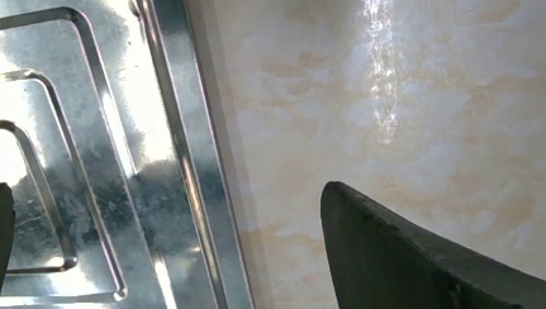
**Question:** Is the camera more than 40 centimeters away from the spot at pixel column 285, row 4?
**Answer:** No

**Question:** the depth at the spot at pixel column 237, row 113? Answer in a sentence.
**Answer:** Relative to the camera, the spot at pixel column 237, row 113 sits at a depth of 22.4 centimeters.

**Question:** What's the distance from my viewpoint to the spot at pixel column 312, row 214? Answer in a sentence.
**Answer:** The z-distance from the camera to the spot at pixel column 312, row 214 is 25.0 centimeters.

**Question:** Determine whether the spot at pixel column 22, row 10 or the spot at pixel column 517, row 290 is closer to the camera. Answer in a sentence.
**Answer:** Of the two, the spot at pixel column 22, row 10 and the spot at pixel column 517, row 290, the one nearest the camera is the spot at pixel column 517, row 290.

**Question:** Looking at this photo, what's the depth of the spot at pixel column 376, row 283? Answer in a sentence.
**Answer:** In camera coordinates, the spot at pixel column 376, row 283 has a depth of 11.5 centimeters.

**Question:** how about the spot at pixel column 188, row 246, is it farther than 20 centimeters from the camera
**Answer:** Yes

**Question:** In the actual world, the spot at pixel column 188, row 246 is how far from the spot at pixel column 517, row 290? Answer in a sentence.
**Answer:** The vector from the spot at pixel column 188, row 246 to the spot at pixel column 517, row 290 has a length of 19.0 centimeters.

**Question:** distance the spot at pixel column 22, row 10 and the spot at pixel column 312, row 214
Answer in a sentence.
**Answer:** The distance of the spot at pixel column 22, row 10 from the spot at pixel column 312, row 214 is about 15.0 centimeters.

